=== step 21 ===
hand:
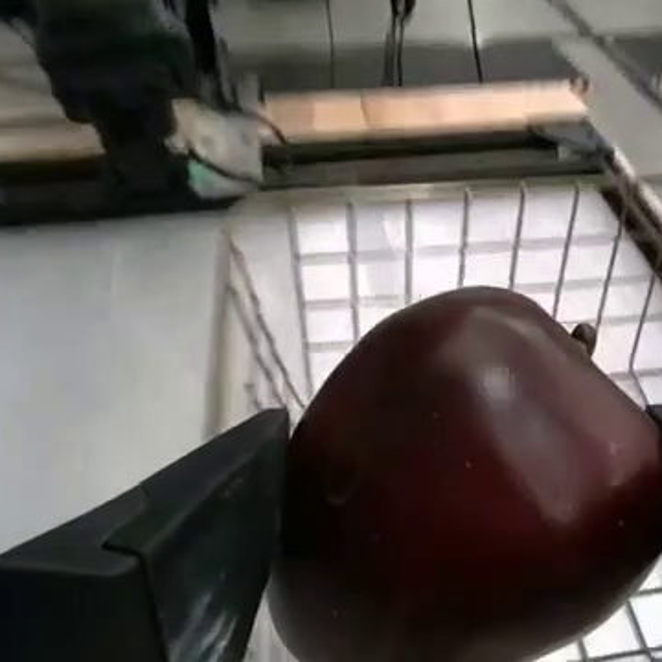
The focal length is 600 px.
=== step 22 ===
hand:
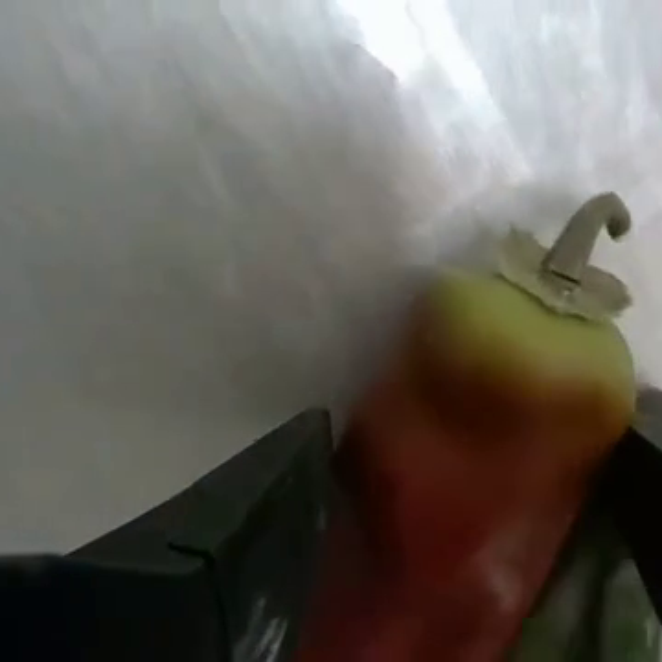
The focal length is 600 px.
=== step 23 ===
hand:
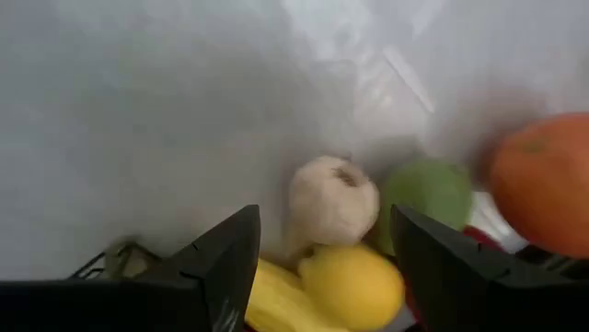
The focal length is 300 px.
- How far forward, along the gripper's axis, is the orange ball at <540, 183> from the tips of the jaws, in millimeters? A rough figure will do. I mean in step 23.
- 44mm
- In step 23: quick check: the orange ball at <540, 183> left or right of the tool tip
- Right
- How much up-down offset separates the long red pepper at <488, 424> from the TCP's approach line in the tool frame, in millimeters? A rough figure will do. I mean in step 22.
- Up: 13mm
